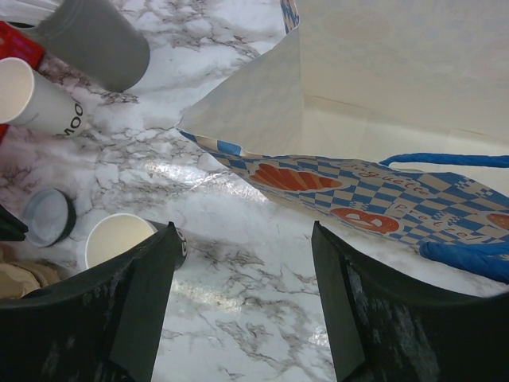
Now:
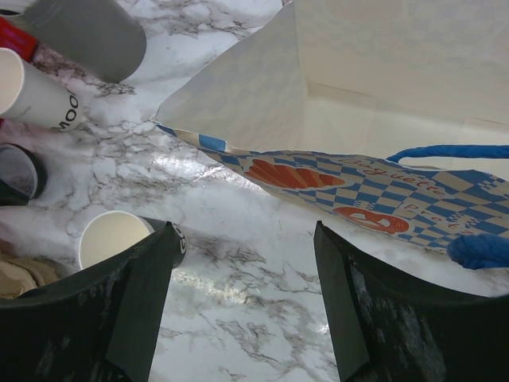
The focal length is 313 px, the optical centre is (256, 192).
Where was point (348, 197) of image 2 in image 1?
[345, 198]
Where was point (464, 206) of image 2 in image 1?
[445, 204]
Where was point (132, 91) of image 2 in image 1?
[135, 100]
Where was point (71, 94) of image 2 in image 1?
[76, 102]
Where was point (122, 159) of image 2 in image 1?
[125, 165]
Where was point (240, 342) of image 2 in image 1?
[239, 342]
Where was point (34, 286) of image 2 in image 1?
[38, 287]
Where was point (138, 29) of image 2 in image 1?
[143, 41]
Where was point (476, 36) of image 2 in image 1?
[456, 55]
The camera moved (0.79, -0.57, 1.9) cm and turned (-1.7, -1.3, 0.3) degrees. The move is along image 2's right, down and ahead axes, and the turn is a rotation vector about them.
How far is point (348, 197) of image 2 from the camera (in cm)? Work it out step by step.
Same point in image 1: (345, 198)
Lens distortion: small
Corrected for the turn = (345, 198) rotated by (1.7, 1.3, -0.3) degrees = (353, 188)
Disparity in y = 188 − 197 = -9 px, too small to triangulate
Estimated depth ≈ 18.8 cm
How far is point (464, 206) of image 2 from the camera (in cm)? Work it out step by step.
Same point in image 1: (445, 204)
Lens distortion: small
Corrected for the turn = (445, 204) rotated by (1.7, 1.3, -0.3) degrees = (455, 194)
Disparity in y = 194 − 206 = -12 px
Pixels from centre = 194 − 192 = 2 px
Depth = (focal length × move down − pixels from centre × move ahead) / disparity = (313 × (-0.57) − 2 × 1.9) / (-12) = (-178.41 − 3.8) / (-12) = -182.21 / (-12) = 15.2 cm
